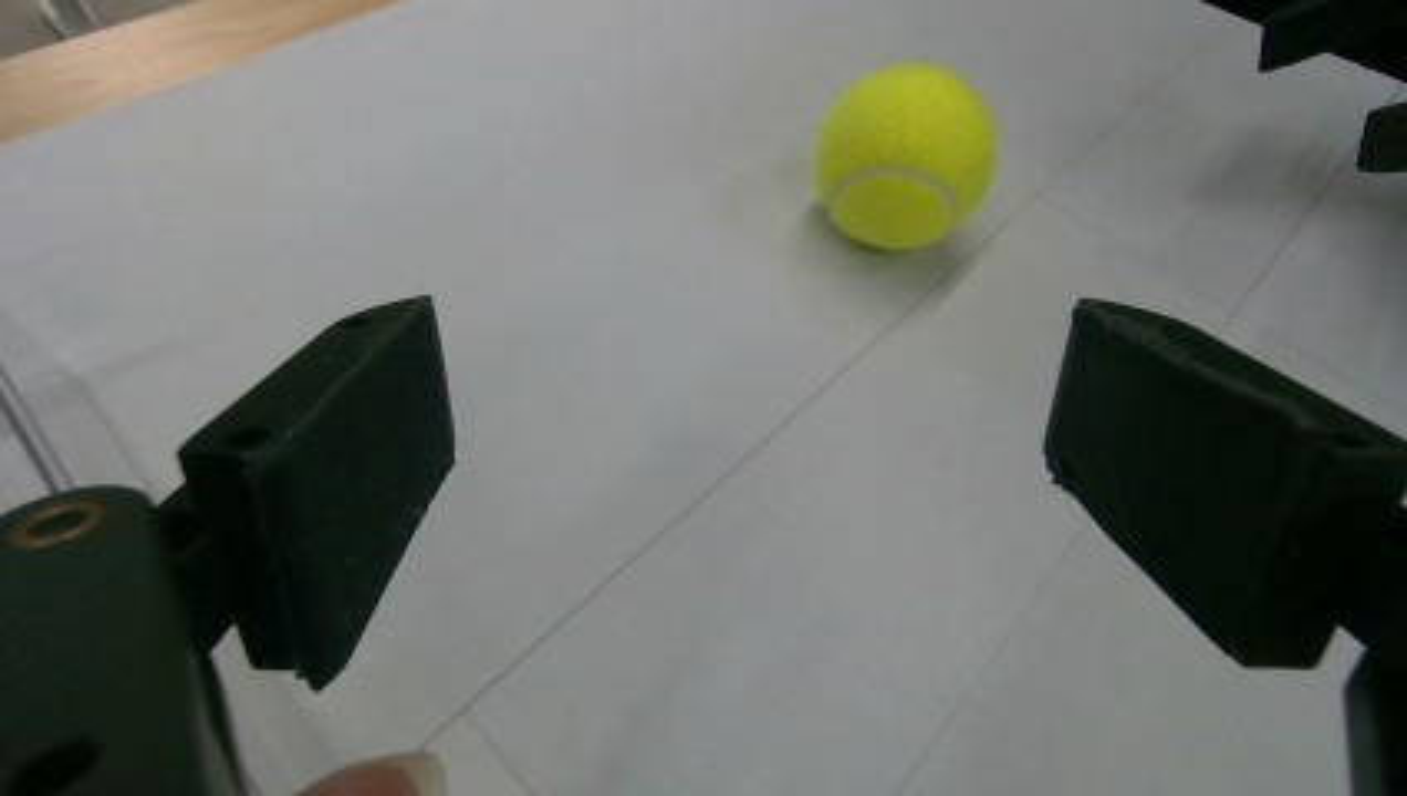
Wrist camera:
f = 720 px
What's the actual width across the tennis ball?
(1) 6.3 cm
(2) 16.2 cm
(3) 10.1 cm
(1) 6.3 cm
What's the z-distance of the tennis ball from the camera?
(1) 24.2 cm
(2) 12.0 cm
(1) 24.2 cm
